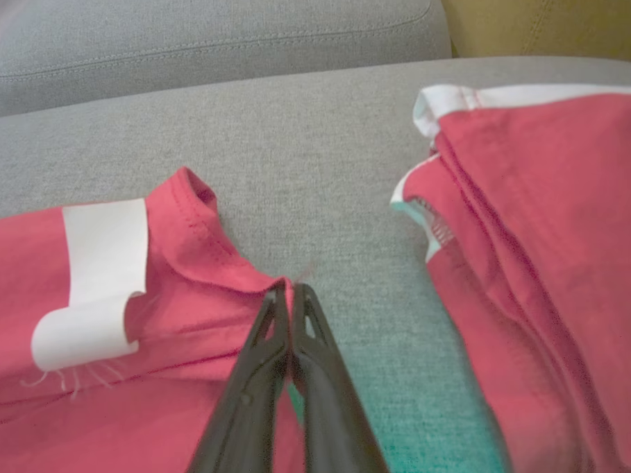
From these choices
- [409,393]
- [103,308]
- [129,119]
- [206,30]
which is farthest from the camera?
[206,30]

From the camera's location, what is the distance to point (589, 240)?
0.316ft

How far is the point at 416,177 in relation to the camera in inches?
4.66

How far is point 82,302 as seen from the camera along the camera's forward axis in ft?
0.311

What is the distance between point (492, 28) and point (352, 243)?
0.370 metres

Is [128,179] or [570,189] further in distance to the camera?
[128,179]

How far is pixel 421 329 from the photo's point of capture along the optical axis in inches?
4.77

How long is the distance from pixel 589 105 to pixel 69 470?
19.8 cm

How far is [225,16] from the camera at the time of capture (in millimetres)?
353

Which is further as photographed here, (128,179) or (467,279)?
(128,179)

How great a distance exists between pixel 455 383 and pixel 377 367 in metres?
0.025

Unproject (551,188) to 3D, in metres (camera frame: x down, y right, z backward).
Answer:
(-0.014, 0.067, -0.104)

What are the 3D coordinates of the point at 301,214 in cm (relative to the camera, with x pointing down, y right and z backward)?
(-1.0, -0.6, -15.3)

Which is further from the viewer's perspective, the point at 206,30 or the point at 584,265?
the point at 206,30

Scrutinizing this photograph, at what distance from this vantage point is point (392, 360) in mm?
115

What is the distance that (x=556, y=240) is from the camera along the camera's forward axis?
0.095m

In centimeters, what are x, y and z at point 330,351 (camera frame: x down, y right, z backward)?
(2.6, 0.3, -7.6)

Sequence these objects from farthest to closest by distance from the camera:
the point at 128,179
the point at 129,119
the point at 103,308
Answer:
1. the point at 129,119
2. the point at 128,179
3. the point at 103,308

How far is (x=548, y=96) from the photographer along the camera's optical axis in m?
0.127

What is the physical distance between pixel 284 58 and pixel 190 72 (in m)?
0.098

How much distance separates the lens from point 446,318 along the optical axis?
0.124 m

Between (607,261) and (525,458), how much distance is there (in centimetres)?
5.5

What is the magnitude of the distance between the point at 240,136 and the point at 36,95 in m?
0.331
